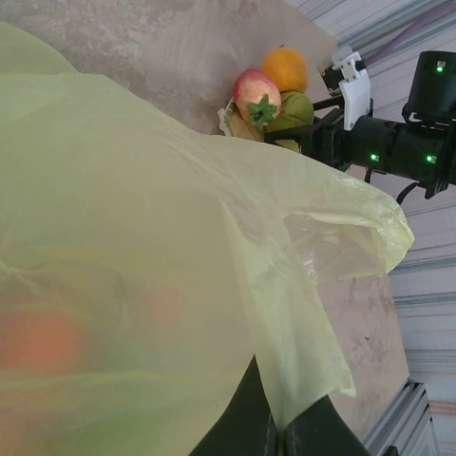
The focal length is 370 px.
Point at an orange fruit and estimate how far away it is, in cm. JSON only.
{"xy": [284, 64], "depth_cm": 45.7}
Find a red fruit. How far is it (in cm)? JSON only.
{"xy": [256, 95], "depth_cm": 40.3}
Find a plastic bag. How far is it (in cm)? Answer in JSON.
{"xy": [153, 252], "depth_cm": 30.2}
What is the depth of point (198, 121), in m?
0.40
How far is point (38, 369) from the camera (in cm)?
24.5
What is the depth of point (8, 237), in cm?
24.5
